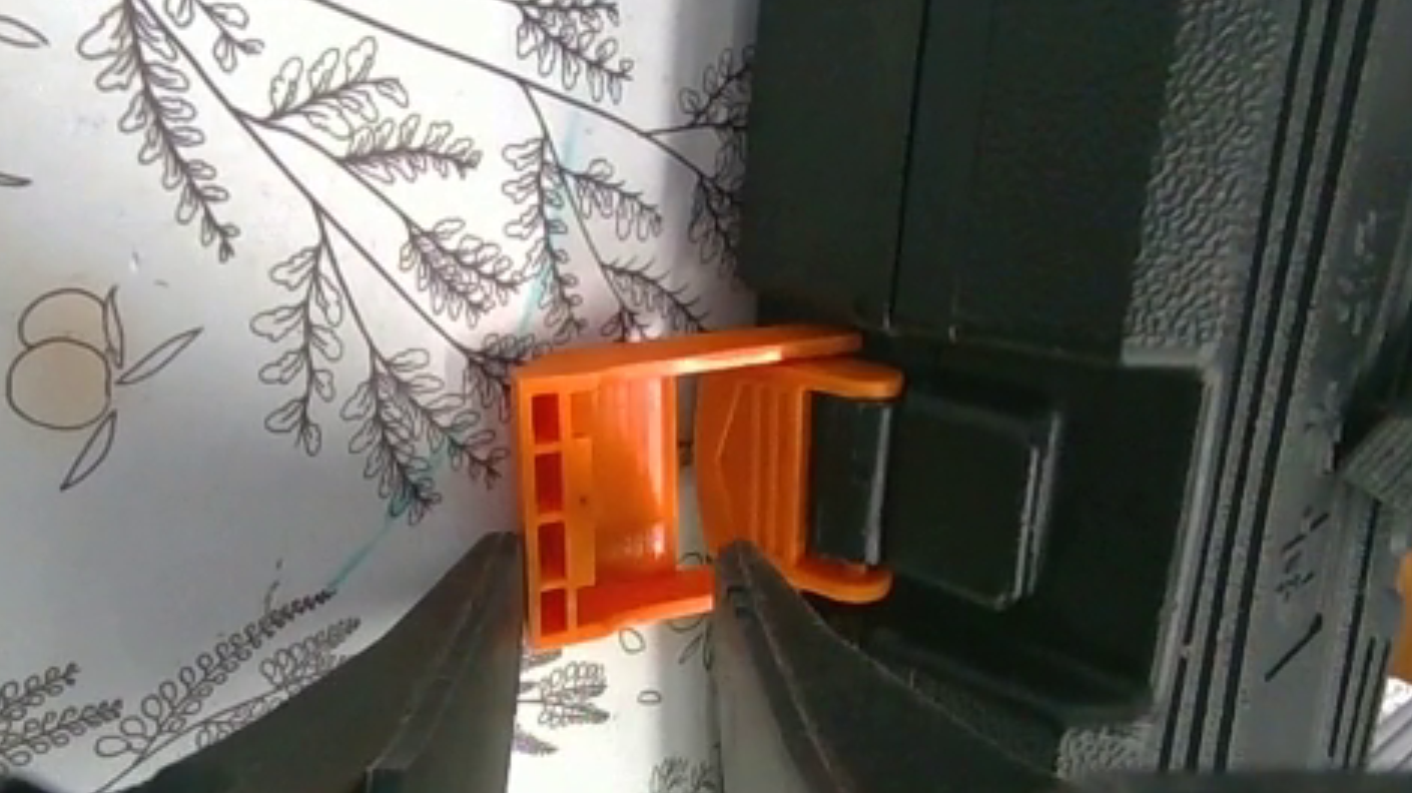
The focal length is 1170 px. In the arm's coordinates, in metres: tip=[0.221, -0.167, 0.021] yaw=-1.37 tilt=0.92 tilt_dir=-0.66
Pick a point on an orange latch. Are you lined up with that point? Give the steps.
Orange latch: pixel (593, 404)
Where the gripper would land if lowered vertically: (608, 554)
Offset right in the image ≈ 0.002 m
Offset up in the image ≈ 0.018 m
Image right, in the arm's axes = (cos(yaw), sin(yaw)) = (cos(-1.37), sin(-1.37)) = (0.199, -0.980)
Image up, in the arm's axes = (-sin(yaw), cos(yaw)) = (0.980, 0.199)
Move = offset right × image right + offset up × image up = 0.002 × (0.199, -0.980) + 0.018 × (0.980, 0.199) = (0.018, 0.002) m
Target = tip + move = (0.221, -0.167) + (0.018, 0.002) = (0.239, -0.165) m
Length of the move = √(0.018² + 0.002²) = 0.018 m
Lined up (within 0.02 m)? 0.018 < 0.02, so yes
